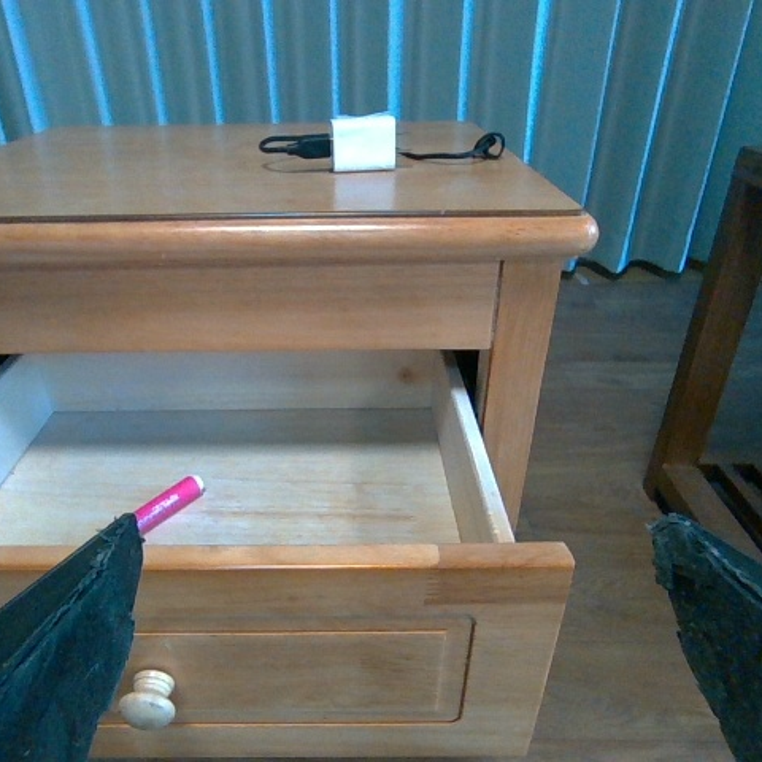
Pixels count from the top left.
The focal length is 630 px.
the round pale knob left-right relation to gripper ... left
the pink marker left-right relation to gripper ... left
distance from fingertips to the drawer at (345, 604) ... 18 centimetres
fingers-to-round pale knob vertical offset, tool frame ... 19 centimetres down
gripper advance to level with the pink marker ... 27 centimetres
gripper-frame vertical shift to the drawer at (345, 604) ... 14 centimetres down
